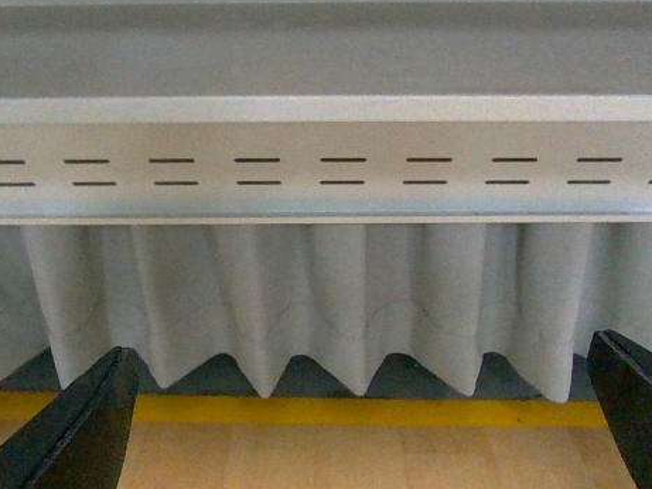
Please tell me the depth of the surface at (385, 423) as seen from the camera. (Unit: cm) Answer: 77.6 centimeters
How far away does the surface at (631, 311) sit from the point where this was shot in cm? Answer: 72.6 centimeters
What's the depth to the surface at (270, 433) in cm? Answer: 75.9 centimeters
Camera-to-surface at (146, 296) range in cm? Answer: 72.4 centimeters
How far does the camera sit from the surface at (466, 447) in cm? Answer: 75.7 centimeters
Distance of the surface at (385, 423) relative to the surface at (468, 370) in cm? Answer: 13.7 centimeters
Tell me how far into the scene the surface at (468, 370) sits, measured from the camera. (Unit: cm) Answer: 73.2 centimeters
